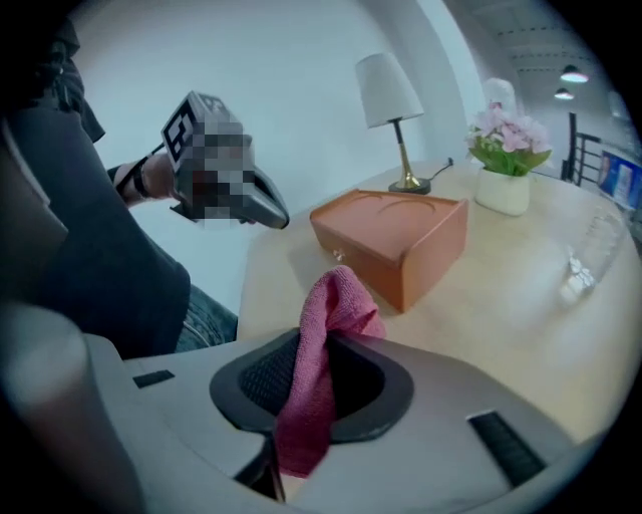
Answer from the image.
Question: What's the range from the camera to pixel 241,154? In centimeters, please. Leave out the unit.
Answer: 16.3

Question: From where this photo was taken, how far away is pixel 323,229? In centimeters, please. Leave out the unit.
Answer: 27.3

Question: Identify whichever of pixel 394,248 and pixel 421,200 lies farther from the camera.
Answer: pixel 421,200

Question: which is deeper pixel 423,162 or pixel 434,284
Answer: pixel 423,162

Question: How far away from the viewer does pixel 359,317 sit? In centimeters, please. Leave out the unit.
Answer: 9.6

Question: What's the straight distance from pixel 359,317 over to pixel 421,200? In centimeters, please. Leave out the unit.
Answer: 20.7

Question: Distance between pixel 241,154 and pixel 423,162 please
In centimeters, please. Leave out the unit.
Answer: 86.9

